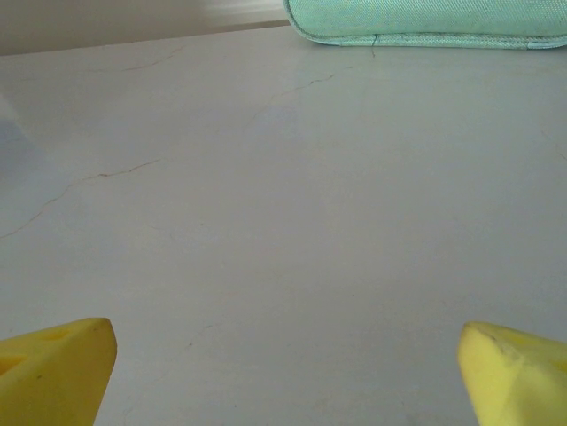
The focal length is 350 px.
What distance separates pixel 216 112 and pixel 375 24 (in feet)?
0.52

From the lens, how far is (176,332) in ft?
0.58

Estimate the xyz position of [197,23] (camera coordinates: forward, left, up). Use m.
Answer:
(0.427, 0.105, 0.234)

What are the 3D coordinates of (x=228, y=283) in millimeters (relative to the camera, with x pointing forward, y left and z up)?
(189, 29, -38)

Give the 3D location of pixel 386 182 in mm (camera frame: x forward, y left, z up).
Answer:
(216, -65, 19)

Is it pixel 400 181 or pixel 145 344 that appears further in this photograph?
pixel 400 181

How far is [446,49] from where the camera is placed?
0.981 ft

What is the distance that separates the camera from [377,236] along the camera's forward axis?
19.3 cm

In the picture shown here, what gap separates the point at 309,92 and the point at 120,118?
0.567 feet

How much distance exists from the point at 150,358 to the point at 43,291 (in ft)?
0.29

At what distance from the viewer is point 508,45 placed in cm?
28.0

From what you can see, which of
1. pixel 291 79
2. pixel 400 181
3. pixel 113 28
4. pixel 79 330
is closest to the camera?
pixel 79 330

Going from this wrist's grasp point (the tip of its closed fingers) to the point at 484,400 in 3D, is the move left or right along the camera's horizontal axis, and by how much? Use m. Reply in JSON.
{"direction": "right", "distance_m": 0.048}

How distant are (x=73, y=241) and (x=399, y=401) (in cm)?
21.2

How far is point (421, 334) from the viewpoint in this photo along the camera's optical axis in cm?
15.7

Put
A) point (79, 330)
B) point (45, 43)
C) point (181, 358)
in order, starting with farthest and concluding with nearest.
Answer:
point (45, 43) > point (181, 358) > point (79, 330)

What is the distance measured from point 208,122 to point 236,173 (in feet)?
0.24

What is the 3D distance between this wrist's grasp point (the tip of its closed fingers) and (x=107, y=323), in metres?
0.05

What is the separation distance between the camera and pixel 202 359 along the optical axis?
16.5 cm

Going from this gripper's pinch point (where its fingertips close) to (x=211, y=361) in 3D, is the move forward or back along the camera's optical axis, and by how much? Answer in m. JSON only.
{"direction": "forward", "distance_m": 0.070}

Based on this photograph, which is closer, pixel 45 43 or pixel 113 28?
pixel 113 28

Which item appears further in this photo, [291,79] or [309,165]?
[291,79]

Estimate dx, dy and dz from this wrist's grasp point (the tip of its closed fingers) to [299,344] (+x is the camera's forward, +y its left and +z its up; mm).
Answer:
(68, -7, -28)

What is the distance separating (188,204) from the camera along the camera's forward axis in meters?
0.23

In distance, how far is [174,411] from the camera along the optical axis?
152 millimetres

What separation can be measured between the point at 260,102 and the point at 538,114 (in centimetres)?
20.2

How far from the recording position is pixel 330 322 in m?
0.17
